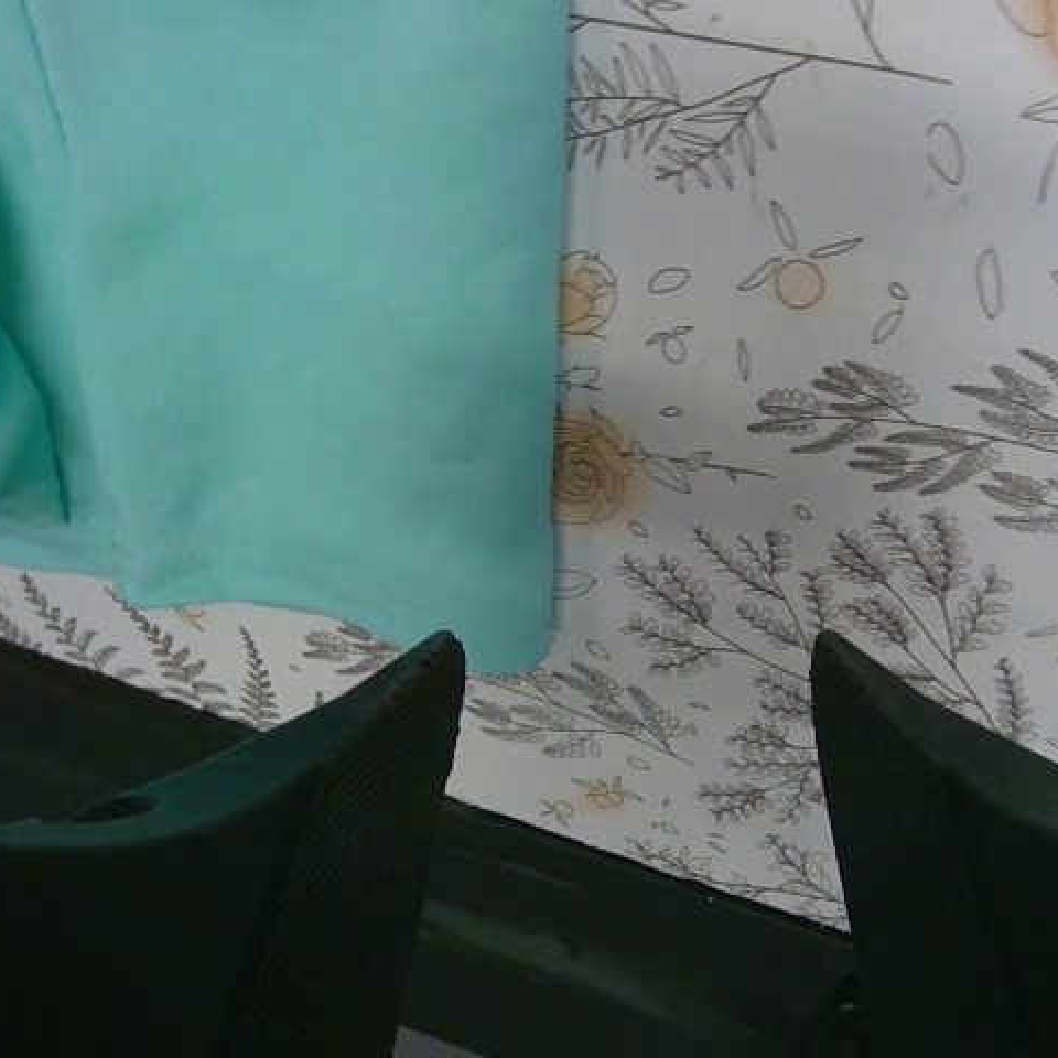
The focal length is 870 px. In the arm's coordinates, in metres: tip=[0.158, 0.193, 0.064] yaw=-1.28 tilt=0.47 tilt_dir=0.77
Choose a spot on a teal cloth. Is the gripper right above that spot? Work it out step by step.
Teal cloth: at (252, 232)
Spot straight below the gripper: (691, 523)
Offset right in the picture ≈ -0.097 m
Offset up in the picture ≈ 0.060 m
Picture right, in the arm's axes = (cos(yaw), sin(yaw)) = (cos(-1.28), sin(-1.28)) = (0.287, -0.958)
Picture up, in the arm's axes = (-sin(yaw), cos(yaw)) = (0.958, 0.287)
Move = offset right * picture right + offset up * picture up = -0.097 * (0.287, -0.958) + 0.060 * (0.958, 0.287) = (0.030, 0.110) m
New position = tip + move = (0.158, 0.193) + (0.030, 0.110) = (0.188, 0.303) m
Distance to move = sqrt(0.030^2 + 0.110^2) = 0.114 m
Lined up (within 0.02 m)? 0.114 >= 0.02, so no
